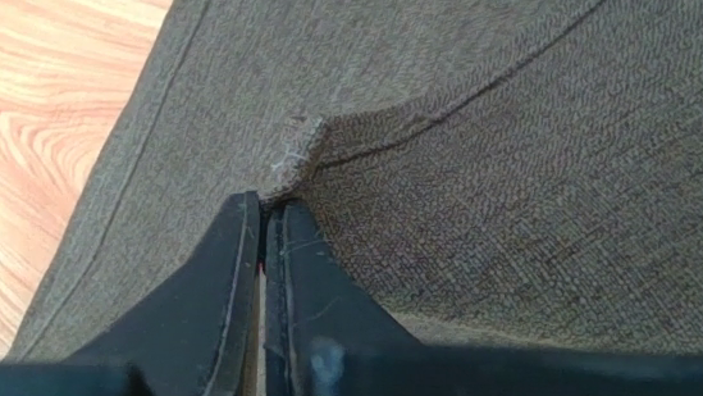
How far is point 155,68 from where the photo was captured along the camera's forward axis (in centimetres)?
31.1

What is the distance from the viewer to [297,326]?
8.9 cm

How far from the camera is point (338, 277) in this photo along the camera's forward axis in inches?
4.17

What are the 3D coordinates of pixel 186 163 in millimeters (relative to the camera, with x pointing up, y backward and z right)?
(13, -303, -62)

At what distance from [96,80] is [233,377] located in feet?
0.93

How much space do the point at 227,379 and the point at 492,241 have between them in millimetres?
108

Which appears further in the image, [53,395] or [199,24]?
[199,24]

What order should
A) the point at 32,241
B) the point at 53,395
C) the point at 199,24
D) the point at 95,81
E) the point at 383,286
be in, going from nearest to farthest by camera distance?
1. the point at 53,395
2. the point at 383,286
3. the point at 199,24
4. the point at 95,81
5. the point at 32,241

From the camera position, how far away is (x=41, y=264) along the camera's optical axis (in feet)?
1.17

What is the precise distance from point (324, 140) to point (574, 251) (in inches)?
2.33

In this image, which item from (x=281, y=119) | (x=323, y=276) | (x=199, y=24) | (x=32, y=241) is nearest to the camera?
(x=323, y=276)

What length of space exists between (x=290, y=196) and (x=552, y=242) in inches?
2.41

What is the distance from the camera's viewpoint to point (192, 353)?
80 mm

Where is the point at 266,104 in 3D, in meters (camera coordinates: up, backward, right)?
(0.032, -0.280, -0.029)

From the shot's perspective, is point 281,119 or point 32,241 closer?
point 281,119

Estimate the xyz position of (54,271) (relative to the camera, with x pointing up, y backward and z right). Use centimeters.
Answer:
(-3.2, -34.8, -12.8)

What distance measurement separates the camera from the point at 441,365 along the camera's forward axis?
1.40 inches

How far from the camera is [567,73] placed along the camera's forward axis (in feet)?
0.67

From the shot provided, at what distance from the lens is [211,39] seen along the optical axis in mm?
296

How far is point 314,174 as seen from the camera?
0.16 meters

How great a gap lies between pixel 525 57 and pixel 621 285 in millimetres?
61

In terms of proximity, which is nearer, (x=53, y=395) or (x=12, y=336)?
(x=53, y=395)
